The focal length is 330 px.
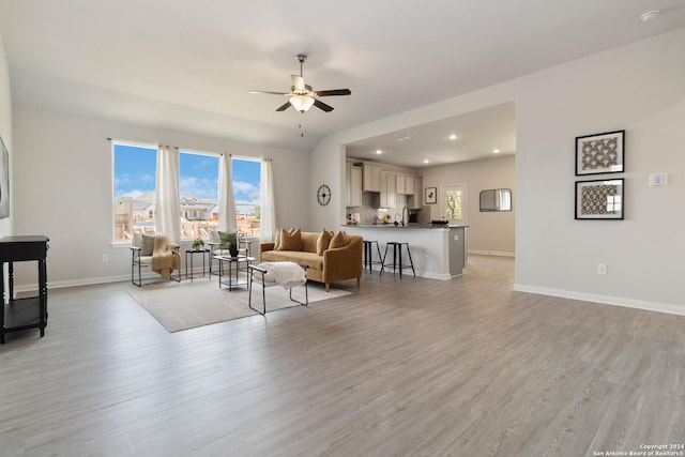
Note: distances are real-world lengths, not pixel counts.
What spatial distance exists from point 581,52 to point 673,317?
10.7 ft

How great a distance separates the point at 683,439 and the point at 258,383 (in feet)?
7.64

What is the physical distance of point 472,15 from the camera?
3.33m

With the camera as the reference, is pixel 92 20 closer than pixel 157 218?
Yes

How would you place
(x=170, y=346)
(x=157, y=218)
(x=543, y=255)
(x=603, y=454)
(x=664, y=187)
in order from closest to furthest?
(x=603, y=454) → (x=170, y=346) → (x=664, y=187) → (x=543, y=255) → (x=157, y=218)

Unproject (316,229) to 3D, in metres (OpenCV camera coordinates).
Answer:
(-0.69, 0.03, 8.73)

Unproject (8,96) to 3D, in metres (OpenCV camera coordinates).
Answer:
(-4.41, -1.74, 4.39)

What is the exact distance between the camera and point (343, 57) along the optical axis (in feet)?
13.7

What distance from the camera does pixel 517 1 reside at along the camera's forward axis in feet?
10.3

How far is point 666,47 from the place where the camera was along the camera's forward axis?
12.3ft

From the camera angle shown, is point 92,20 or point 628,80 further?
point 628,80

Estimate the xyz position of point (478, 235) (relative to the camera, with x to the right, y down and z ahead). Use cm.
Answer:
(413, 23, 1006)

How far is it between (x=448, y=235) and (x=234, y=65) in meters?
4.52

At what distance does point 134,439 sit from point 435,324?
268 centimetres

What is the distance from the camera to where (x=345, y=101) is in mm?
5762

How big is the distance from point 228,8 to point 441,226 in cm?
475

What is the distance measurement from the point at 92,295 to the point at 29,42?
129 inches

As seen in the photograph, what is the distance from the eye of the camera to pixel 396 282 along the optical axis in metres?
5.87

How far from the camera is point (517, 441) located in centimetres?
164

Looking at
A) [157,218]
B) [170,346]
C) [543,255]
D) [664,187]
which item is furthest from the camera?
[157,218]

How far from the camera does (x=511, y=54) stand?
4137 millimetres

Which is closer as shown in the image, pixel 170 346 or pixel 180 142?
pixel 170 346

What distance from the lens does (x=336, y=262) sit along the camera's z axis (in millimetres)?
5191
